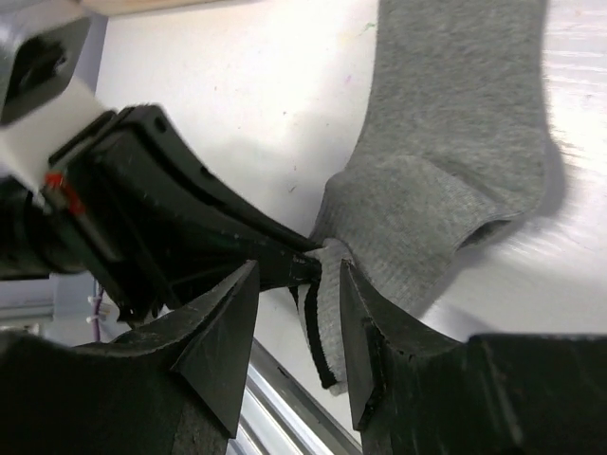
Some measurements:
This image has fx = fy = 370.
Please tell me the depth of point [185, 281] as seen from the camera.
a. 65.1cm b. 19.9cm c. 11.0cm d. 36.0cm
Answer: b. 19.9cm
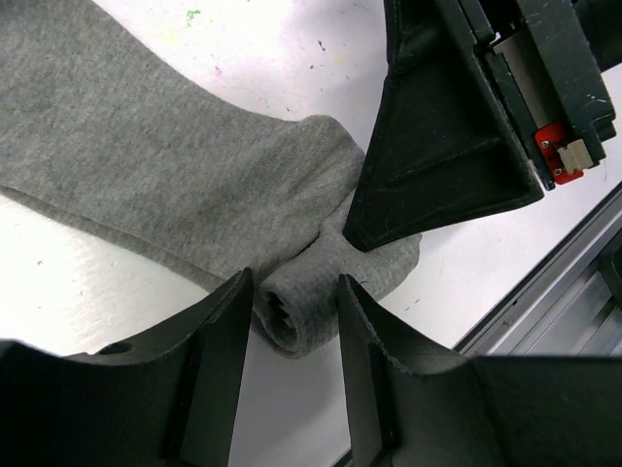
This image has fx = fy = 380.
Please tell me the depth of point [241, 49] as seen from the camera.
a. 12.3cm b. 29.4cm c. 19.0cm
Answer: c. 19.0cm
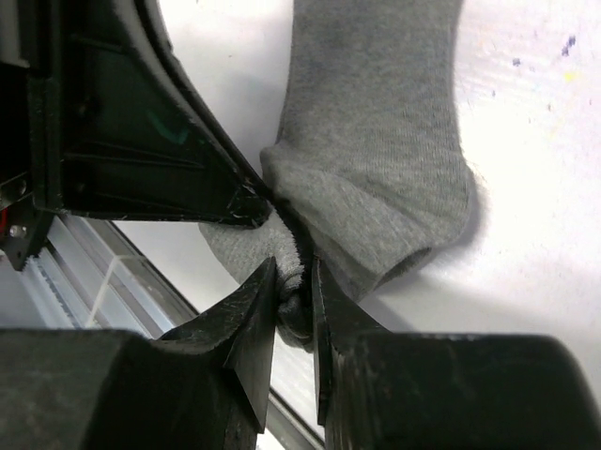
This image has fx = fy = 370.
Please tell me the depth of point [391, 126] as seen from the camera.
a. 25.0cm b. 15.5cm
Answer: b. 15.5cm
